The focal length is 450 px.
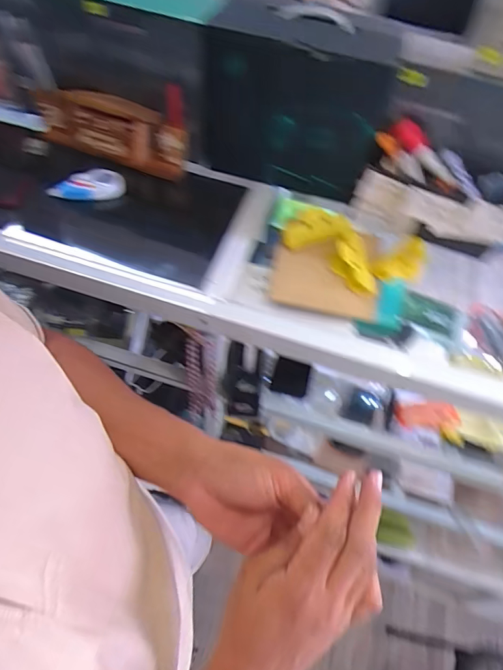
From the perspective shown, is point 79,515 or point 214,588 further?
point 214,588

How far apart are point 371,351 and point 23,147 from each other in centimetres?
65.4

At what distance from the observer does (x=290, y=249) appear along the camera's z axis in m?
0.60

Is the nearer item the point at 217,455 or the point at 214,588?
the point at 217,455

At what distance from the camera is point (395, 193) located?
588 mm

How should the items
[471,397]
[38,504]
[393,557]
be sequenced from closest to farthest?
[38,504], [471,397], [393,557]

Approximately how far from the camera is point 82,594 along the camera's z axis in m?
0.25

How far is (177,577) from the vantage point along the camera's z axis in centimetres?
40.5

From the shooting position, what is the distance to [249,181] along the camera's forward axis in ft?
2.20

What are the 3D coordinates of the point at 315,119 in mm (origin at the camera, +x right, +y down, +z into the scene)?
(81, -271, 559)

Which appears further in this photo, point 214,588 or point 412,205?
point 214,588

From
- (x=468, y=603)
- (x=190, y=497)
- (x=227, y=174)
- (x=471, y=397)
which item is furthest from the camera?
(x=468, y=603)

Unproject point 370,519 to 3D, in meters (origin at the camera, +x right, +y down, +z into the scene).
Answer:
(0.085, 0.132, 0.318)

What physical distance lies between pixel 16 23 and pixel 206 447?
0.57 metres

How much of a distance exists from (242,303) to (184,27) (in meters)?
0.33

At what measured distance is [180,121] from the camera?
0.61m

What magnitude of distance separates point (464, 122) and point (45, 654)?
640mm

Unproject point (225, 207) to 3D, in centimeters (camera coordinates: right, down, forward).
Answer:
(-4.0, -20.0, 70.0)

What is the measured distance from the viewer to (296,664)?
303 millimetres

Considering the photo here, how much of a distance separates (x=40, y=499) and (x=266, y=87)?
0.52 metres

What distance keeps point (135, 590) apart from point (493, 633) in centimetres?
134.9

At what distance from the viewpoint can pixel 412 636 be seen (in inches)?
47.34

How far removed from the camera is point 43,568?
0.733 ft
